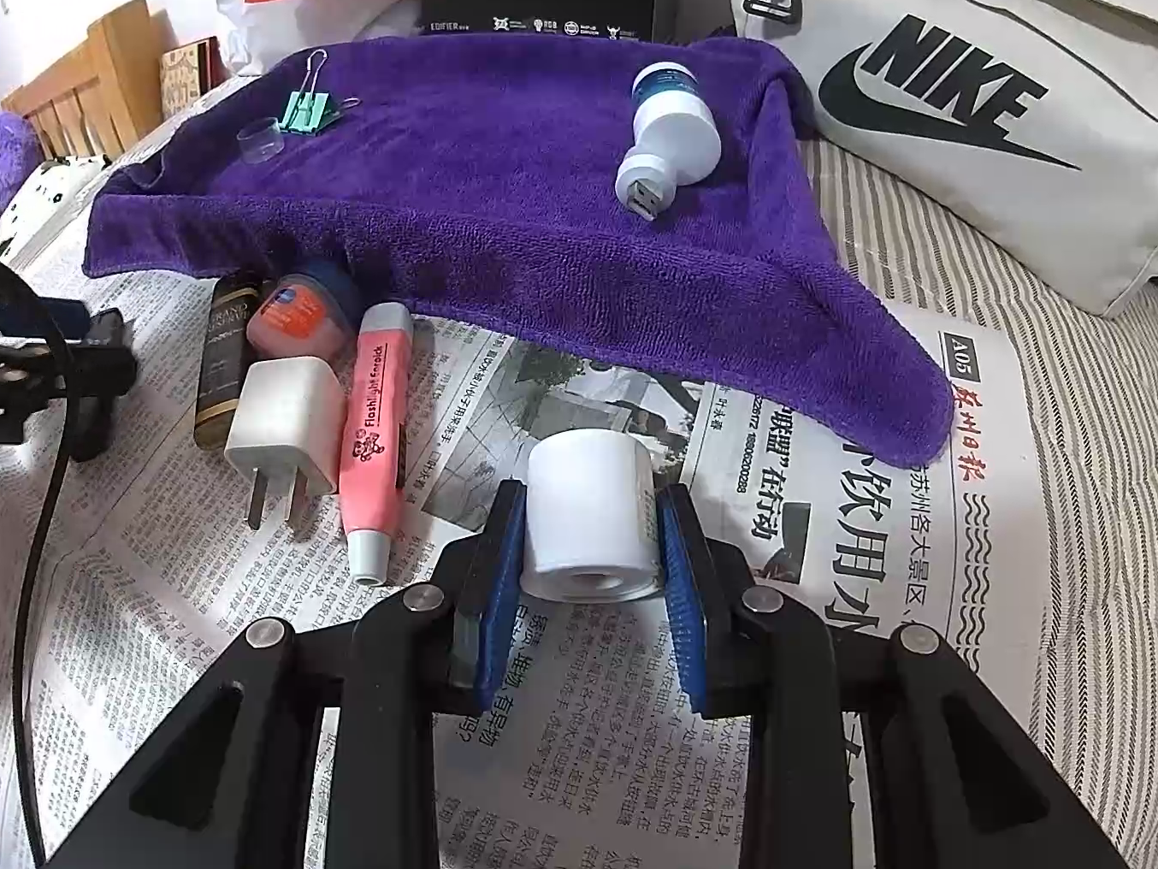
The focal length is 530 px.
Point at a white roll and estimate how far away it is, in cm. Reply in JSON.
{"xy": [592, 511], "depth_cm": 9.9}
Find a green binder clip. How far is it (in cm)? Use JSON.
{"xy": [305, 109], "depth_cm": 26.0}
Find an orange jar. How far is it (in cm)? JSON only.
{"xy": [297, 319], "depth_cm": 14.3}
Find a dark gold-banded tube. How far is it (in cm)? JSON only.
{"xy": [224, 366], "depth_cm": 14.1}
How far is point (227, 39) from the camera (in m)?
0.36
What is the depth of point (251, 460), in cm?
11.1
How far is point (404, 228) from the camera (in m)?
0.14
